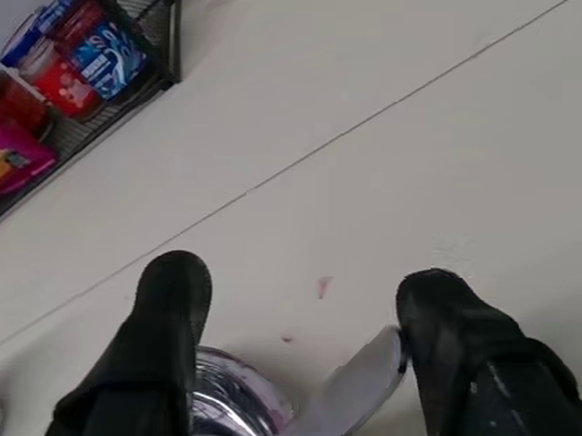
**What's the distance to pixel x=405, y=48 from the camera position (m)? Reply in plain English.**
Relative to the camera, pixel x=405, y=48 sits at a depth of 0.256 m.

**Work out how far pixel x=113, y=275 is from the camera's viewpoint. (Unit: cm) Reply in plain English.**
From where the picture was taken, pixel x=113, y=275 is about 28.6 cm away.

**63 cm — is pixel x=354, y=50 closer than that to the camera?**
Yes.

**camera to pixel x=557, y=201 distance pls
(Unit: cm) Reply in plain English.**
Looking through the camera, pixel x=557, y=201 is about 16.2 cm away.

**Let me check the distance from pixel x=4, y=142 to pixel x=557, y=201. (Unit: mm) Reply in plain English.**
Measured point to point, pixel x=4, y=142 and pixel x=557, y=201 are 417 mm apart.

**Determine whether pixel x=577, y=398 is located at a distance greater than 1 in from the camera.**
Yes.

